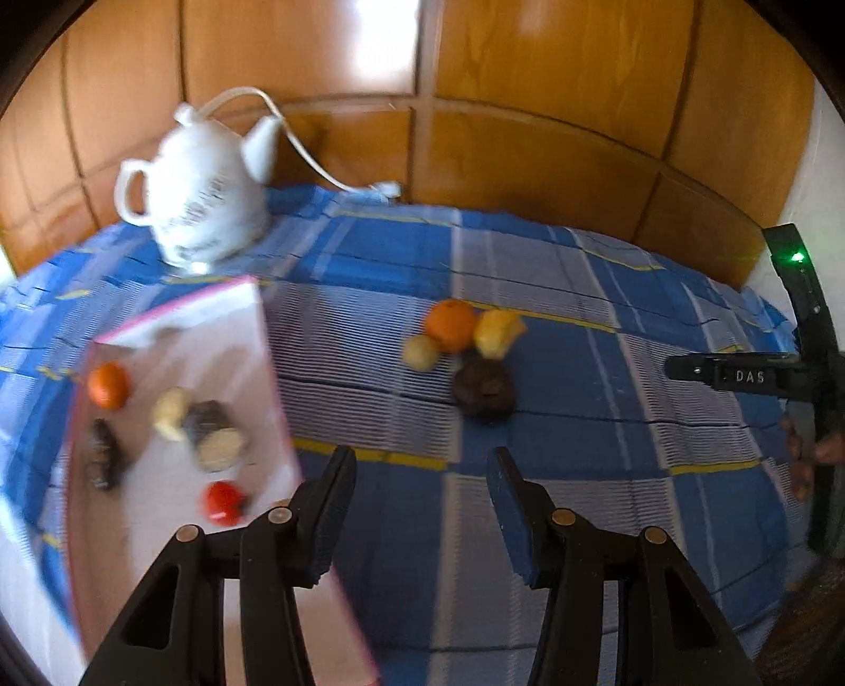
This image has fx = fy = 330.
Q1. Sweeping your eyes left to right across the picture, which one do you see second, the white electric kettle or the dark round fruit located at 484,389?
A1. the dark round fruit

Q2. Would a camera move just long enough to touch the white electric kettle be too short to touch the red tomato located at 225,502?
A2. no

Q3. A bar sliding in from the left side of the image would reach which one last, the white electric kettle or the dark round fruit located at 484,389?
A3. the dark round fruit

Q4. If you removed whichever of the small tan fruit located at 421,351 or the red tomato located at 225,502 is further left in the image, which would remain?
A4. the small tan fruit

Q5. If someone viewed this photo upside down, would the yellow fruit located at 497,331 look lower than the white electric kettle to them?
A5. no

